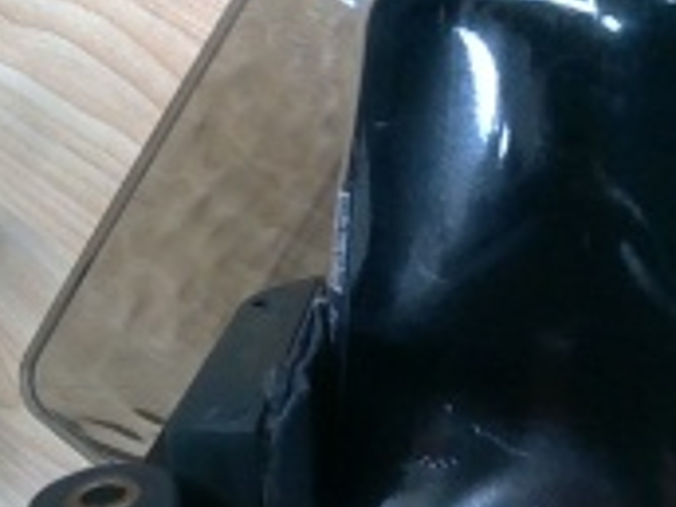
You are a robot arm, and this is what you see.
**Question:** i need the depth for the black pouch at [540, 218]
Measure in mm. Digits only.
**Answer:** 77

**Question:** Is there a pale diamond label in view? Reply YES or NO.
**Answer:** NO

